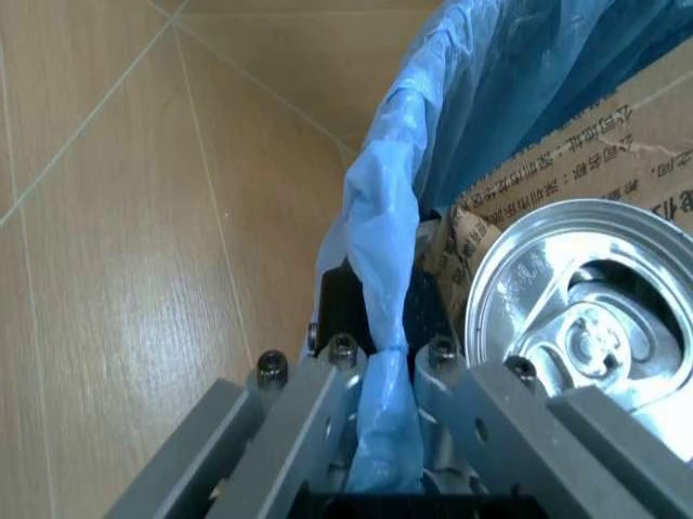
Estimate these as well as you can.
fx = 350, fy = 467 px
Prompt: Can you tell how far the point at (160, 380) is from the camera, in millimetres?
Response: Roughly 273 mm.

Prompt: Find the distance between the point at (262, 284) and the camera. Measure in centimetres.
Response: Roughly 31.9 cm.

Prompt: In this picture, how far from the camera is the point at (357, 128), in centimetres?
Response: Roughly 39.9 cm.

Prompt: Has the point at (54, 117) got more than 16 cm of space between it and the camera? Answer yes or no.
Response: Yes.

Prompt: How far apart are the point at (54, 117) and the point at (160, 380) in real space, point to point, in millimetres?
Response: Roughly 199 mm.

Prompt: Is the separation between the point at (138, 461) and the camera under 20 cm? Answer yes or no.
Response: No.

